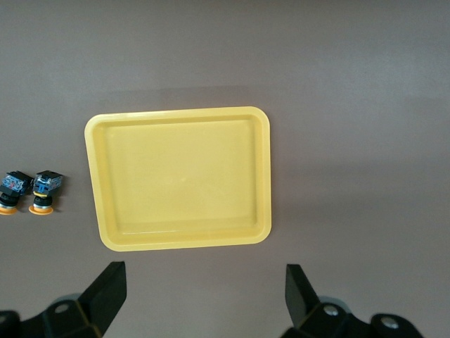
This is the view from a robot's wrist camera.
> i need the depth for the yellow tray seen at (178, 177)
approximately 0.535 m
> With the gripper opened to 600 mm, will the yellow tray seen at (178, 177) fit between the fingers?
yes
